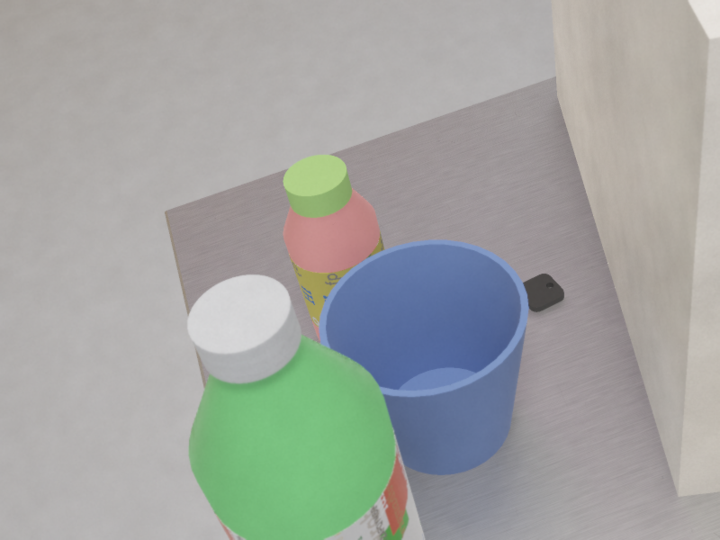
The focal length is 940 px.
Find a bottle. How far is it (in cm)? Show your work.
Pixel: (291, 427)
Edges: (198, 409), (385, 406)
Apparent size = √((385 − 198)² + (409 − 406)²) = 187 px
Actual size ≈ 5.8 cm
Distance from the camera = focal length × actual size ÷ apparent size = 940 × 5.8 ÷ 187 = 29.2 cm
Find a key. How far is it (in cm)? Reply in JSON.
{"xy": [543, 292], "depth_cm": 48.5}
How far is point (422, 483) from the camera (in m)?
0.422
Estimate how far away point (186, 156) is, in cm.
211.9
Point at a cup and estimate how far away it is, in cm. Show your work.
Pixel: (433, 343)
Edges: (380, 252), (506, 436)
Apparent size = √((506 − 380)² + (436 − 252)²) = 223 px
Actual size ≈ 10.0 cm
Distance from the camera = focal length × actual size ÷ apparent size = 940 × 10.0 ÷ 223 = 42.2 cm
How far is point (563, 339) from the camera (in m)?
0.465
